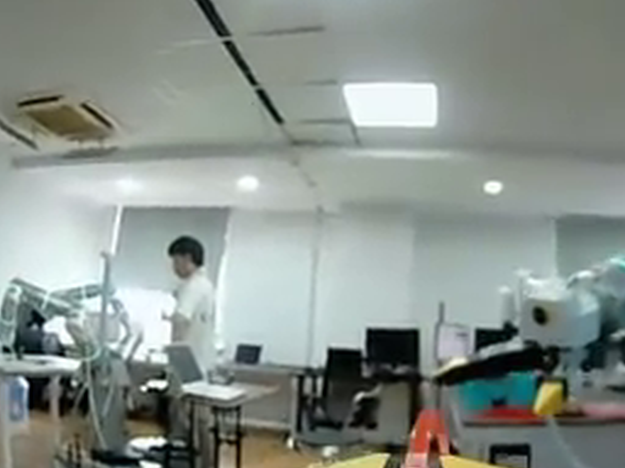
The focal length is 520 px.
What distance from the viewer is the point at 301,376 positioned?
4949mm

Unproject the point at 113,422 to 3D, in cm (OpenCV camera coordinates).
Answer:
(-115.5, 102.9, 262.0)

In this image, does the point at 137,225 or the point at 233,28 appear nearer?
the point at 233,28

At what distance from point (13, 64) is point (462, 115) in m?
3.226

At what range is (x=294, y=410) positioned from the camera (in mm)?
5117

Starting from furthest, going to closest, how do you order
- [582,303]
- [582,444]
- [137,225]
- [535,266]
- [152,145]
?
[137,225], [535,266], [152,145], [582,444], [582,303]

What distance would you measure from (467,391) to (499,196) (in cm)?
328.8

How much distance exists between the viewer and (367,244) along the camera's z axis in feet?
18.189

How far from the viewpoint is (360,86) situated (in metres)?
3.177

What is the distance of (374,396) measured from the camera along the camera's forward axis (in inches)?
91.72

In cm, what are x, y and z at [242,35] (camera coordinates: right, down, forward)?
(-42.5, -110.1, 274.3)

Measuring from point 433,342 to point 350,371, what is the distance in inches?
33.89

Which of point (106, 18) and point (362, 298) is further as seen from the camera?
point (362, 298)

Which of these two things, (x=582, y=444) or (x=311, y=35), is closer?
(x=582, y=444)

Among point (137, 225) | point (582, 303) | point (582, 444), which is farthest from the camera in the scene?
point (137, 225)

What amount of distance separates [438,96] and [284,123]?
1.225 meters

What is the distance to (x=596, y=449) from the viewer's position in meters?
1.559

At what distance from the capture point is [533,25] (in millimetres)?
2359

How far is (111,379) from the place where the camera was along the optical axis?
8.904ft

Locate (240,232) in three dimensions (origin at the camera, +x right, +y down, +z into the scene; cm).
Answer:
(-83.6, -1.4, 594.7)

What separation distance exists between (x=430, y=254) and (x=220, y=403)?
3516mm

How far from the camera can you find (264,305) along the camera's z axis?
567.4cm

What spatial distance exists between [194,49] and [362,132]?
1.571 meters
